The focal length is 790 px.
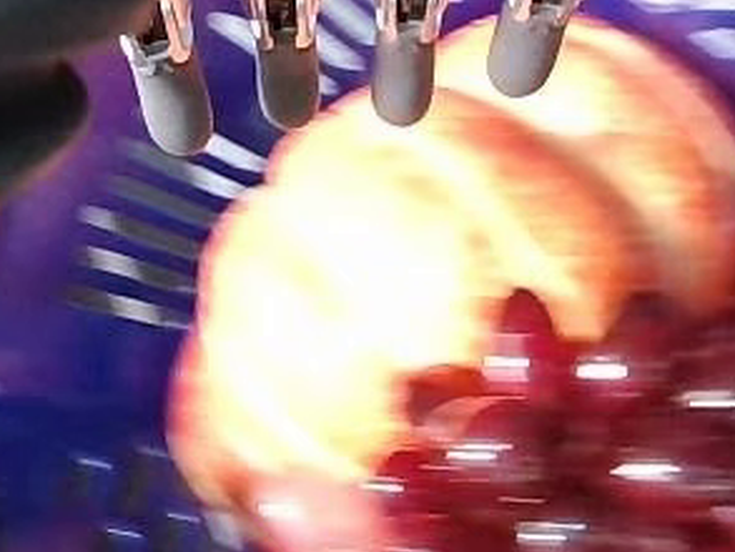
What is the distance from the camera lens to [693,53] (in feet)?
0.821

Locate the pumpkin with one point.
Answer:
(420, 257)

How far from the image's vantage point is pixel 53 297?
265mm

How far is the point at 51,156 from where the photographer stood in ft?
0.188

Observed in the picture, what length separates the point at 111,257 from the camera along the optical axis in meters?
0.275

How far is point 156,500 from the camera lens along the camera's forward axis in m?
0.261

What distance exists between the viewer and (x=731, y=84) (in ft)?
0.812

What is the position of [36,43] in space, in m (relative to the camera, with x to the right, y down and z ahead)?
(-0.021, -0.015, 0.050)

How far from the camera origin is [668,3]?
0.247 m

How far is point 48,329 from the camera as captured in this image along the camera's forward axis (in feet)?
0.864

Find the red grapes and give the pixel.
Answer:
(620, 480)
